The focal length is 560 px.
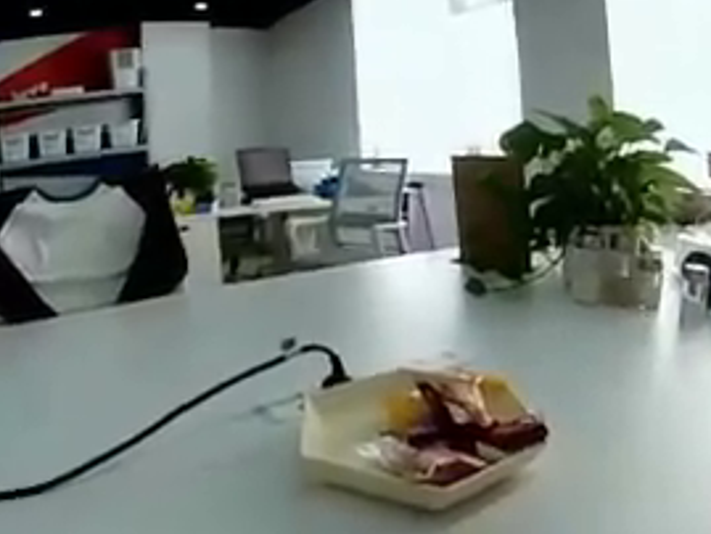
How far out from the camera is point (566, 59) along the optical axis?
2.60 m

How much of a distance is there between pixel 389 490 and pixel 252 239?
3396 mm

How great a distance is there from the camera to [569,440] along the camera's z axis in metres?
0.47

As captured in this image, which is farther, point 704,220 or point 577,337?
point 704,220

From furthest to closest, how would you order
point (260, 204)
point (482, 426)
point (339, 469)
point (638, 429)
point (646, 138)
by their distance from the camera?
point (260, 204) → point (646, 138) → point (638, 429) → point (482, 426) → point (339, 469)

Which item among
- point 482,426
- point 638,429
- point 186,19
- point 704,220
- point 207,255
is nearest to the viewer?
point 482,426

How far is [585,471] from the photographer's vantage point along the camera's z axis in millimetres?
413

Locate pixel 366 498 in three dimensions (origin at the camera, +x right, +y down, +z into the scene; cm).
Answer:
(1.1, 17.2, 39.1)

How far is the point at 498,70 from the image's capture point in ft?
10.11

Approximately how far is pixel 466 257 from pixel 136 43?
4.47 metres

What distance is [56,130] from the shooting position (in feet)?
13.52

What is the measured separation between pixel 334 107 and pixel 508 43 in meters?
1.86

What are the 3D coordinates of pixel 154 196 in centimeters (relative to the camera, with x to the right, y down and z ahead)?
(-42.9, -15.8, 114.3)

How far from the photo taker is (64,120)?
13.842 feet

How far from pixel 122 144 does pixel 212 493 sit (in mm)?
4583

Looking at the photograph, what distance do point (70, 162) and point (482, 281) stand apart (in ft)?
13.67

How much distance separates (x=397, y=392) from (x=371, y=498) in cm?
15.6

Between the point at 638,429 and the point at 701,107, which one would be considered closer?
the point at 638,429

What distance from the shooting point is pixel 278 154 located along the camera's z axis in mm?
3377

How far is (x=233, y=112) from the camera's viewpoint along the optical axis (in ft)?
16.37

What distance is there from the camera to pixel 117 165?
4.38 meters

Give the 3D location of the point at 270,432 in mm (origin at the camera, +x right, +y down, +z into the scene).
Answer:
(-78, 154, 500)

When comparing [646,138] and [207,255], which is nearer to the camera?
[646,138]
